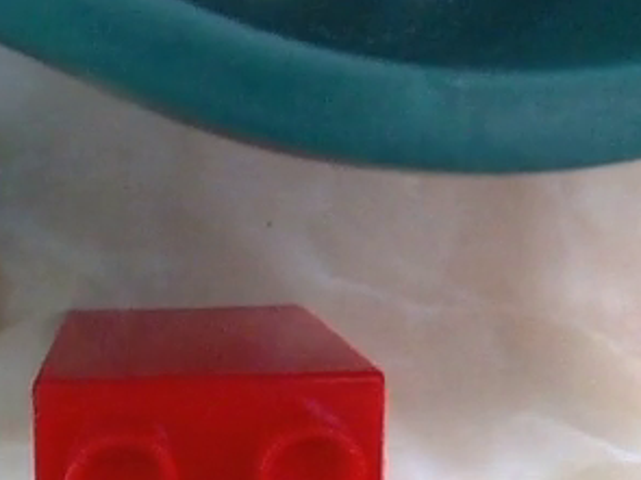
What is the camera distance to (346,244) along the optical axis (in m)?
0.12

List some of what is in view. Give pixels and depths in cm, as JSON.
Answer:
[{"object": "red brick", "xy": [209, 478], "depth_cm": 7.2}, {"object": "teal tub", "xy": [481, 79], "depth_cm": 4.7}]

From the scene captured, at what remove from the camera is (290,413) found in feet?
0.24

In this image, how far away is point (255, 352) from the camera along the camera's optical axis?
0.08 m

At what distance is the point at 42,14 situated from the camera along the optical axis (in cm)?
4.3

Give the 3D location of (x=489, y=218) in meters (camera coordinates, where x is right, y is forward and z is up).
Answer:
(0.023, 0.120, 0.003)

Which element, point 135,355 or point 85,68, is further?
point 135,355

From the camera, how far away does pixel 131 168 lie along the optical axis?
109mm

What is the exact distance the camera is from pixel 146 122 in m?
0.11

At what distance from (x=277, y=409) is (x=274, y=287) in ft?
0.14

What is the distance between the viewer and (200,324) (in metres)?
0.10

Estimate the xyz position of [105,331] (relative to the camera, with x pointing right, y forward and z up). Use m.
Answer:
(-0.024, 0.094, -0.010)

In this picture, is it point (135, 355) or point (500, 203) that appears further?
point (500, 203)

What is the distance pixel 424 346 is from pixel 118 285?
4.2 cm

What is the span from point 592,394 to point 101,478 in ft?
0.26

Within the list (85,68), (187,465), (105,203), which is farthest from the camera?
(105,203)

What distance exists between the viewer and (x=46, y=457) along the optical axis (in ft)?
0.23

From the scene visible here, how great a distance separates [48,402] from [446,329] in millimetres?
64
